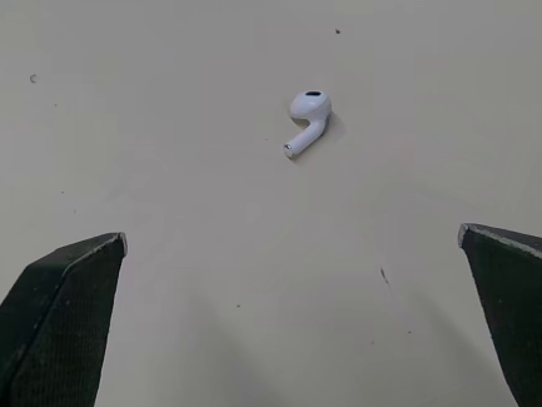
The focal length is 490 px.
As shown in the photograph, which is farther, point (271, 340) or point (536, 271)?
point (271, 340)

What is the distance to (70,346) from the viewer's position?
73 millimetres

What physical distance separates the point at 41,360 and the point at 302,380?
0.313ft

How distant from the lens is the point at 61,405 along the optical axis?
0.069 meters

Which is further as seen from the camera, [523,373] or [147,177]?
[147,177]

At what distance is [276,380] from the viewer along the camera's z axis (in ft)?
0.475

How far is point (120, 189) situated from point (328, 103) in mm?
88

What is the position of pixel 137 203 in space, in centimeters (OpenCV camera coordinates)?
(-4.8, 0.0, 17.4)

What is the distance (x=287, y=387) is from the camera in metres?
0.144

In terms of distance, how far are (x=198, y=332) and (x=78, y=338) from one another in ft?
0.248

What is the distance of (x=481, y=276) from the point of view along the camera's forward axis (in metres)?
0.098

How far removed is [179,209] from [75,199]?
38 mm

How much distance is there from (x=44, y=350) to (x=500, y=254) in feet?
0.255

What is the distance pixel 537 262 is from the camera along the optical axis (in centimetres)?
7.9

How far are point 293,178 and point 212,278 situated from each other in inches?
2.00

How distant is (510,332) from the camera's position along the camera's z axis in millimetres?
86

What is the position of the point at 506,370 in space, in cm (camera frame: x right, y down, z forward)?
(4.2, 3.0, 8.8)

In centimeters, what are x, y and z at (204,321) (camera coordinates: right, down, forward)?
(-2.1, 3.6, 15.1)

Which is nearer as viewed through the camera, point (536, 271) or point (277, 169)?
point (536, 271)

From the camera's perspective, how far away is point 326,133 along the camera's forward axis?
7.79 inches

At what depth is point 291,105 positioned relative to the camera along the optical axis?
0.199m
